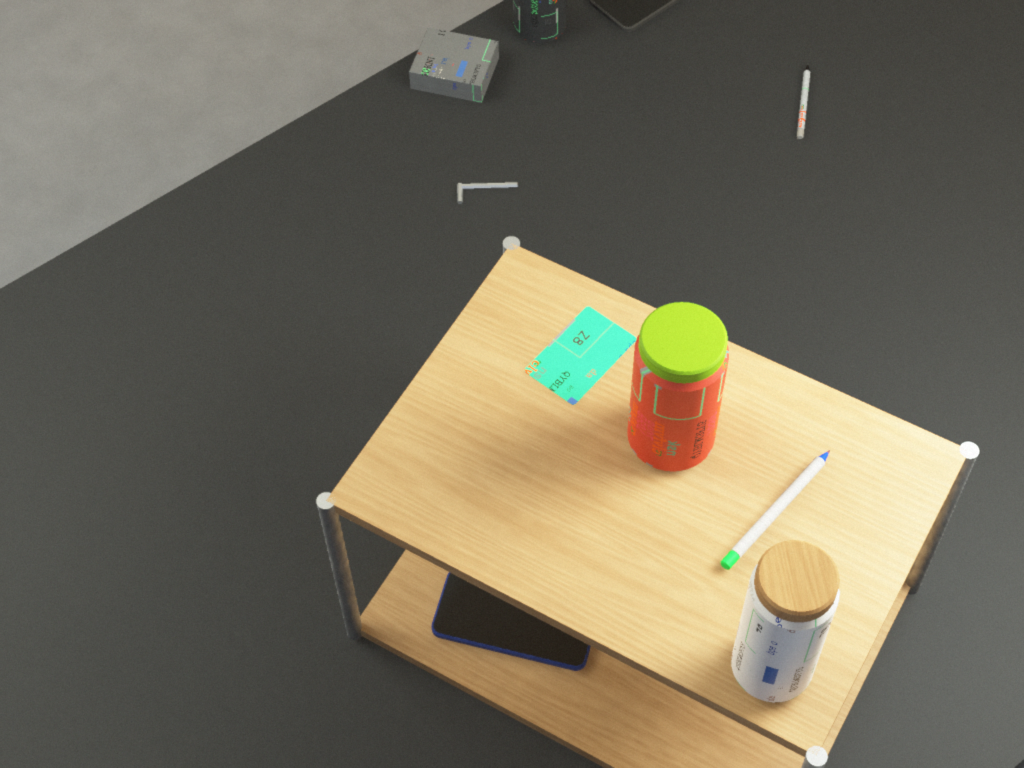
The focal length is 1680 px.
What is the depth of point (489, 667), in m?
1.505
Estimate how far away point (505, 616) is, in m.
1.523
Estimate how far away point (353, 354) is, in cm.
170.5
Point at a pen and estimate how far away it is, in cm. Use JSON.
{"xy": [803, 103], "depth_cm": 186.9}
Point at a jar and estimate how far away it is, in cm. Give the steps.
Position in the image: (677, 386)
Opposite edges: (632, 382), (722, 390)
Size in the image = sqrt((722 - 632)^2 + (390 - 382)^2) = 90 px
Actual size ≈ 6.7 cm
Depth = focal length * actual size / size in the image = 1680 * 6.7 / 90 = 125.1 cm
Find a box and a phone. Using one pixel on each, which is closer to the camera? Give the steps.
Box: at (454, 65), depth ≈ 187.8 cm
Phone: at (502, 627), depth ≈ 151.7 cm
Depths: 151.7 < 187.8
Closer to the camera: phone
